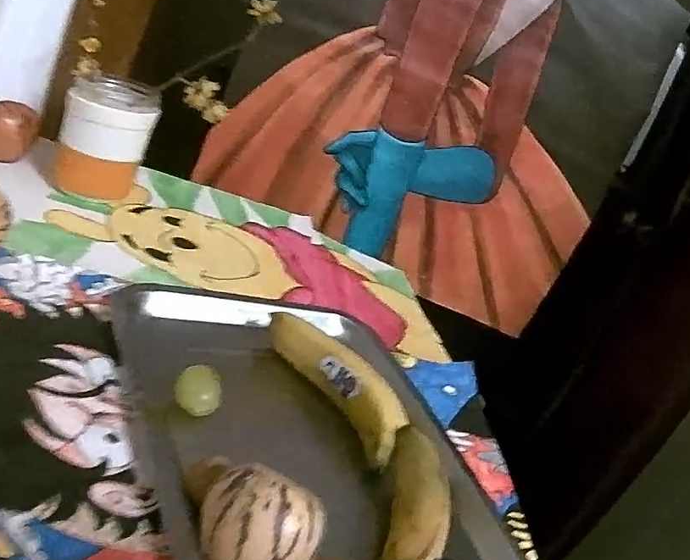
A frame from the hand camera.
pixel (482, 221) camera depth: 96.4 centimetres
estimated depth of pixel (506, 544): 33.1 centimetres
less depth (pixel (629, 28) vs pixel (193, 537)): pixel (193, 537)
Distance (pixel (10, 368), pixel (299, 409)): 17.4 centimetres
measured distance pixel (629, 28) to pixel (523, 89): 22.2 centimetres
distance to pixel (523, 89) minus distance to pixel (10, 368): 59.3 centimetres
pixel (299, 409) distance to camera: 38.0 centimetres
